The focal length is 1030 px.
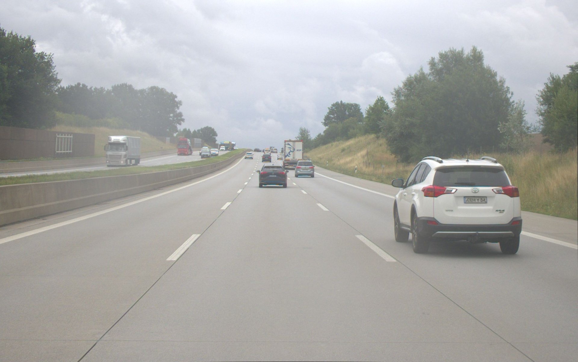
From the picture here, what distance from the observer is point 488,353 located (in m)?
8.58

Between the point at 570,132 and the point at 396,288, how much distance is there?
199ft

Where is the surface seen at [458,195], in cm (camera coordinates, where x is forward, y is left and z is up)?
(1566, -259, -28)

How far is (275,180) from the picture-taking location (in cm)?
6094

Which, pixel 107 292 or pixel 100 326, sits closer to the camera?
pixel 100 326

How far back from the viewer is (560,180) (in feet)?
171

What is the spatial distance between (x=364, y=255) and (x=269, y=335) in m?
8.39

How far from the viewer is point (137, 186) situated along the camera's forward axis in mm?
48181

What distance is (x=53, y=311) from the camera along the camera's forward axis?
1067cm

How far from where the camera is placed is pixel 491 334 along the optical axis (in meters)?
9.52

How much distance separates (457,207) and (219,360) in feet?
27.5

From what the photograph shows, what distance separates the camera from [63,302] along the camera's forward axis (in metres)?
11.4

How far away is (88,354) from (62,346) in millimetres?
366

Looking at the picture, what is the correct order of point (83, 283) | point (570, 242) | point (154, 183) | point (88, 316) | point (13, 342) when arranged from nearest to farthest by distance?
point (13, 342)
point (88, 316)
point (83, 283)
point (570, 242)
point (154, 183)

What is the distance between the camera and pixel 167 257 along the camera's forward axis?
663 inches

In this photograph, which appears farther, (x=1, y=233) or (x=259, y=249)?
(x=1, y=233)

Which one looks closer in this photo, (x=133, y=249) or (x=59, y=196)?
(x=133, y=249)

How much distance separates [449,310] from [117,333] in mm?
3731

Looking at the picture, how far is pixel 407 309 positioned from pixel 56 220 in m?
17.9

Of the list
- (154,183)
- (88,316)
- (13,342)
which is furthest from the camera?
(154,183)

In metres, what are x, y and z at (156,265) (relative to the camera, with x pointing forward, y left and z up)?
(15.46, 1.96, -1.31)

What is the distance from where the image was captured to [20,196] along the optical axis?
26.4 meters

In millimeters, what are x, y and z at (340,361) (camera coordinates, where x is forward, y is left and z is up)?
(8076, -415, -1427)
